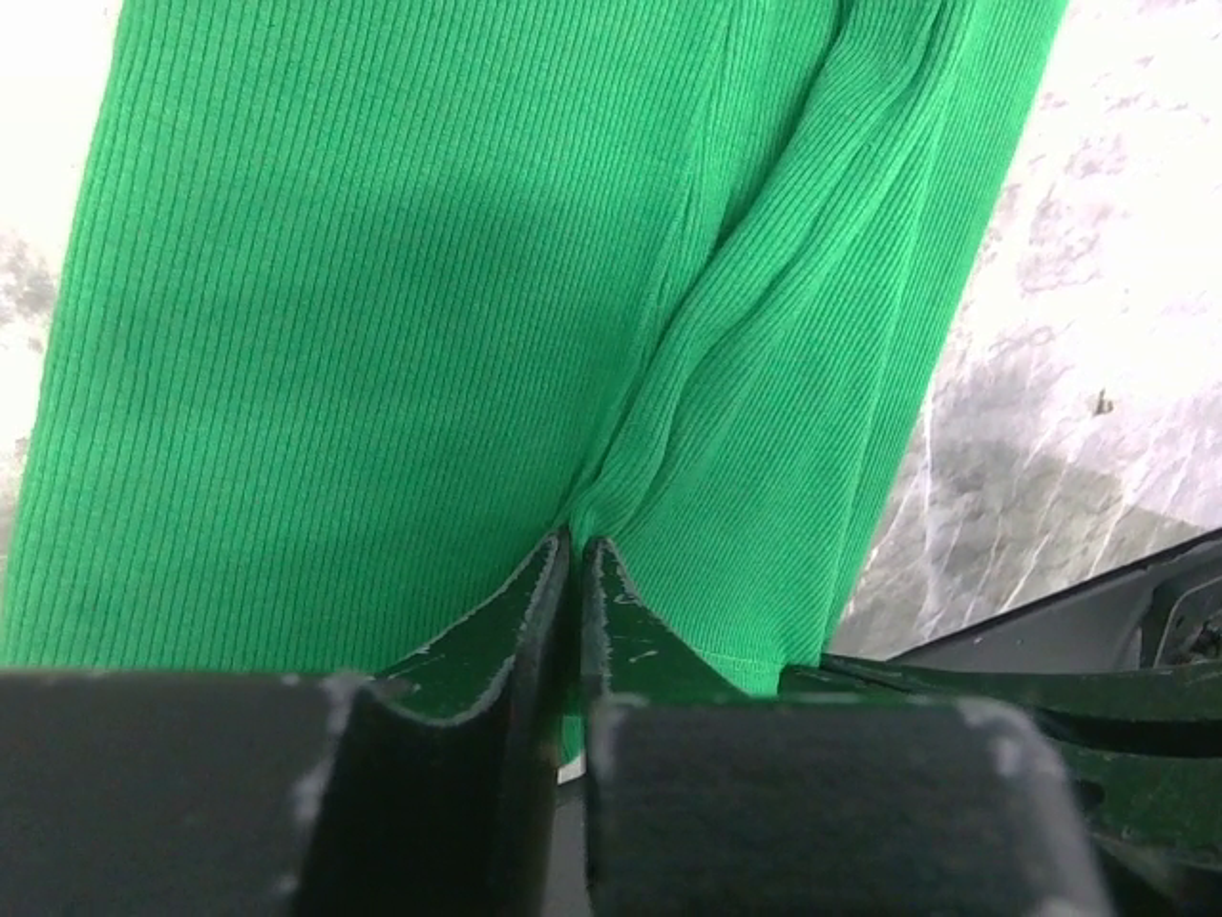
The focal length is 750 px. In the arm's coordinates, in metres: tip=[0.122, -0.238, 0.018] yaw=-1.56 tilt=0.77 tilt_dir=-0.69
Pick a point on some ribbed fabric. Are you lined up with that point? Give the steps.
Ribbed fabric: pixel (440, 281)
Where the gripper would land, going straight down: (569, 545)
Offset right in the picture ≈ -0.024 m
Offset up in the picture ≈ 0.053 m
Picture right, in the arm's axes = (cos(yaw), sin(yaw)) = (cos(-1.56), sin(-1.56)) = (0.011, -1.000)
Picture up, in the arm's axes = (-sin(yaw), cos(yaw)) = (1.000, 0.011)
Move = offset right × picture right + offset up × picture up = -0.024 × (0.011, -1.000) + 0.053 × (1.000, 0.011) = (0.053, 0.025) m
Target = tip + move = (0.122, -0.238) + (0.053, 0.025) = (0.175, -0.213) m
Length of the move = √(0.053² + 0.025²) = 0.059 m
Lined up (within 0.02 m)? 0.059 ≥ 0.02, so no
